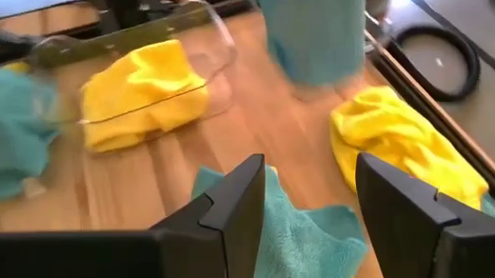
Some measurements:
- Which side of the fingers is the yellow towel at x=151, y=74 on, and how far over?
- 0.22 metres to the left.
- I need to center on the teal microfiber towel at x=14, y=135. Shift left or right?
- Left.
- please estimate depth for the teal microfiber towel at x=14, y=135
- 0.38 metres.
